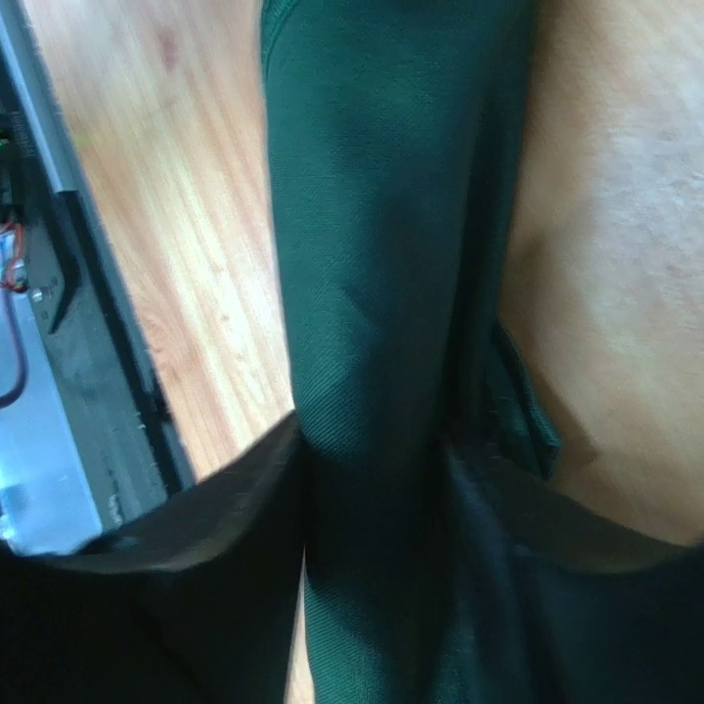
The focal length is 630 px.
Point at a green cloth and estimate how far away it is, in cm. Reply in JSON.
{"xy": [397, 74], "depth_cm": 11.3}
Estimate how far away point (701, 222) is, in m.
0.103
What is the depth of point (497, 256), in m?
0.129
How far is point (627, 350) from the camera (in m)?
0.117
